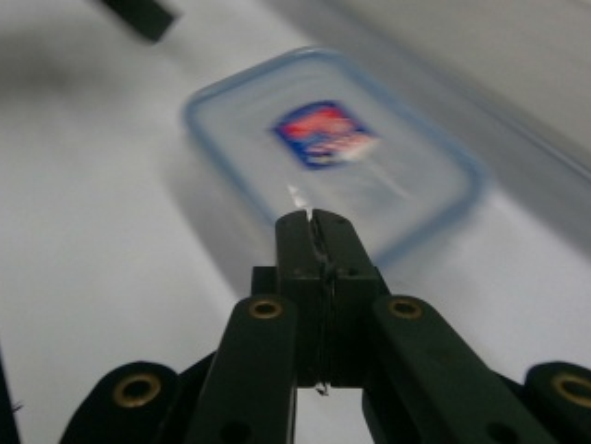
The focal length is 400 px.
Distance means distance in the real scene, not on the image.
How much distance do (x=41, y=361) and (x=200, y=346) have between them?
0.07 meters

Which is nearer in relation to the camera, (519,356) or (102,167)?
(519,356)

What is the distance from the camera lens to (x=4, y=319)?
18.2cm

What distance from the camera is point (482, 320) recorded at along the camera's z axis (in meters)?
0.18

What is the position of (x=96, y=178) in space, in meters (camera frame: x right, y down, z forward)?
(-0.117, -0.025, 0.229)

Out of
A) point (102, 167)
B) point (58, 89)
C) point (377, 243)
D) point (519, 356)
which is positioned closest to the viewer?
point (377, 243)

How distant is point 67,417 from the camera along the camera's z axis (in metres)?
0.16

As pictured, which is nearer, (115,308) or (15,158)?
(115,308)

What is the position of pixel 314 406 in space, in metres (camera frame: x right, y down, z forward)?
(0.008, 0.076, 0.165)

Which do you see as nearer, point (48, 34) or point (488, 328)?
point (488, 328)

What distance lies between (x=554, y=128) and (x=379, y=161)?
134 mm

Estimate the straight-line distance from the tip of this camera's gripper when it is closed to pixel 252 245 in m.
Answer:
0.10

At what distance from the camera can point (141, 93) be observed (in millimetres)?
270

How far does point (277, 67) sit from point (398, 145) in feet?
0.25

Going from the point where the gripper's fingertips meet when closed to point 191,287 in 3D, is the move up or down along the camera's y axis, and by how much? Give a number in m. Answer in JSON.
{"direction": "down", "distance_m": 0.024}

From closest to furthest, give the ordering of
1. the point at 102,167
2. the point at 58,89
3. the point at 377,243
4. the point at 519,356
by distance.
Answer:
the point at 377,243 < the point at 519,356 < the point at 102,167 < the point at 58,89

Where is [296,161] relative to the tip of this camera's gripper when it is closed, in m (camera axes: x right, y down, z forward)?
(-0.003, -0.033, 0.054)

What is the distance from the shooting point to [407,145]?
0.567 ft

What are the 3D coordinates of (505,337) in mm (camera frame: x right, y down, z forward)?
(92, 51, 181)

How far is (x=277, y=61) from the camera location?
205 millimetres

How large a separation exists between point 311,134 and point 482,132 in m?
0.13

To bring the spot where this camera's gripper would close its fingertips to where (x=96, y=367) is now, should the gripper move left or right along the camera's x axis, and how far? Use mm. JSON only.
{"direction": "left", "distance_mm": 91}

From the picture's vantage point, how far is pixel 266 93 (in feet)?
0.63

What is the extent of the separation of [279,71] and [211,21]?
0.16 m

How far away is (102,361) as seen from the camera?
6.84 inches

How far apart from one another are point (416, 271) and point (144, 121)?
0.19m

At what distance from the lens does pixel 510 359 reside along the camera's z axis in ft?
0.58
